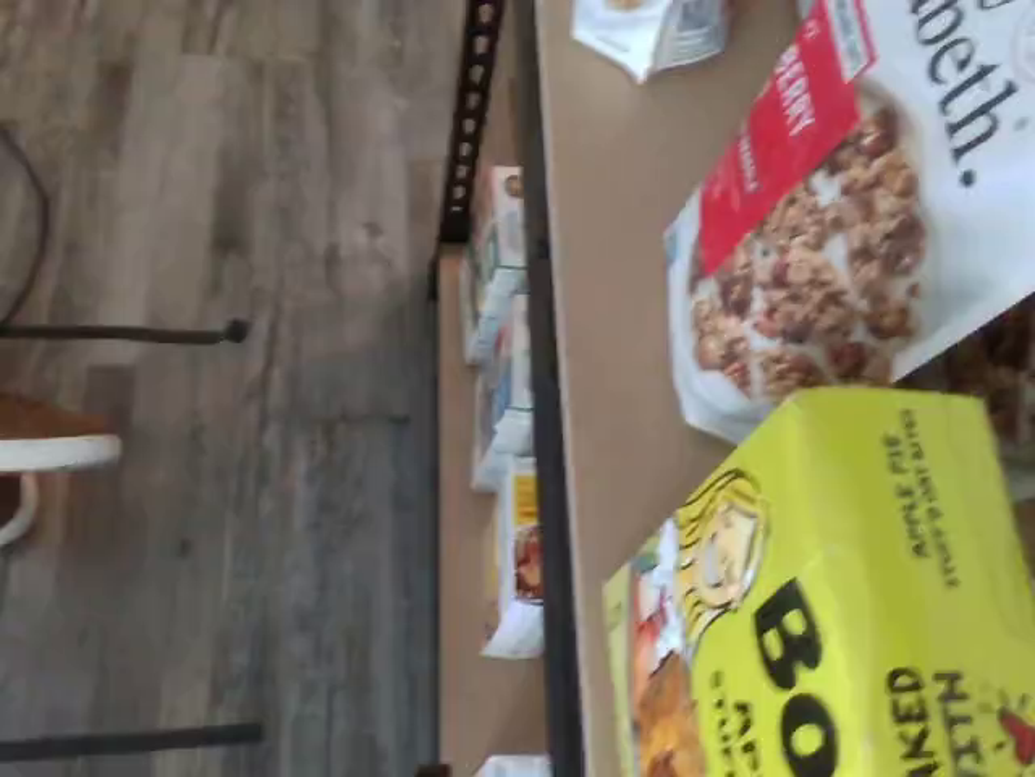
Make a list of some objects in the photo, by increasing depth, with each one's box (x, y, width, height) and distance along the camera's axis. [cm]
- yellow snack box: [605, 388, 430, 389]; 19.9 cm
- white granola bag: [666, 0, 369, 440]; 29.0 cm
- white food box: [482, 456, 61, 203]; 82.0 cm
- white food box: [472, 295, 62, 195]; 91.2 cm
- brown shoe: [0, 393, 121, 80]; 91.4 cm
- white food box: [461, 165, 65, 199]; 96.5 cm

